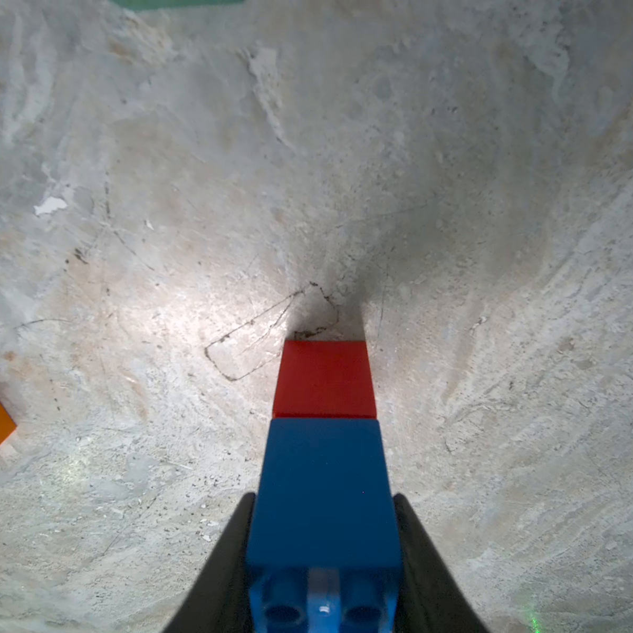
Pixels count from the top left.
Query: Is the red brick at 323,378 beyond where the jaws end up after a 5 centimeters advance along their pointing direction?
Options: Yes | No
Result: No
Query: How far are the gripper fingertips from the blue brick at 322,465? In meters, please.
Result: 0.016 meters
